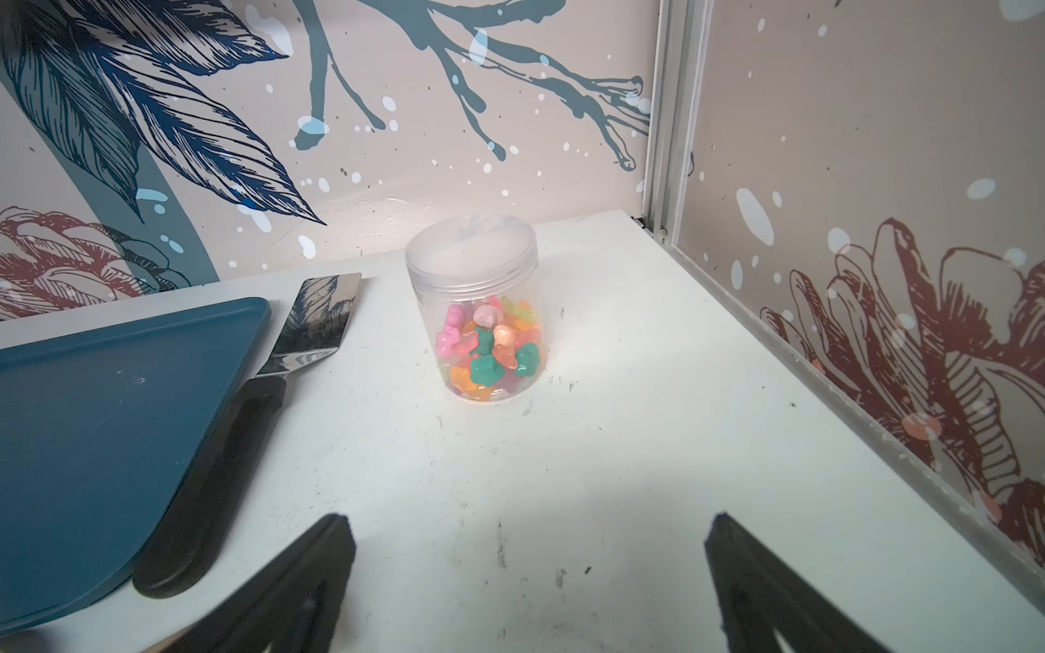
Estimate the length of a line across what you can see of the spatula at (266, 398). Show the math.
Real span ≈ 28.6 cm
Edges: (151, 597), (338, 275)
Span in pixels = √((338 − 151)² + (597 − 275)²) = 372 px
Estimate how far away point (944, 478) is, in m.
0.237
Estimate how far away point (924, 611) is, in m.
0.156
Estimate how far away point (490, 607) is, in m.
0.172
